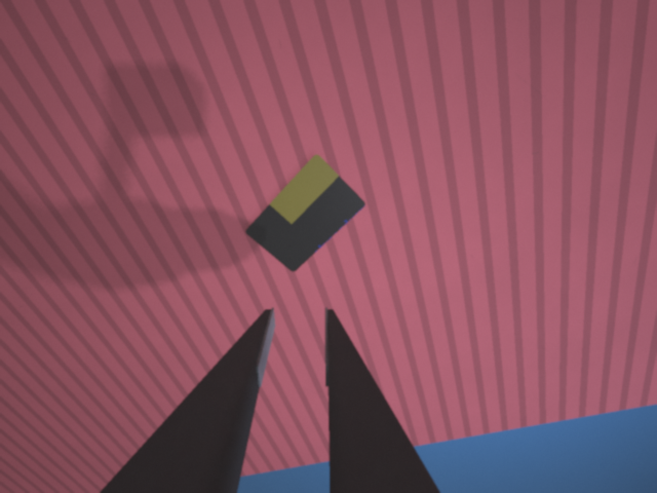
By how much should the gripper move forward to bring its tips level with the card seen at (305, 214)? Report lengths in centimetres. A rough figure will do. Just the number.
11

relative position of point (370, 138) wrt fingertips in gripper coords
Report lengths in centimetres. A rough figure will do. Just the number. Positive means right and up and forward.
[4, 7, 11]

If you want to line up with point (20, 306), is it a left or a right move?
left

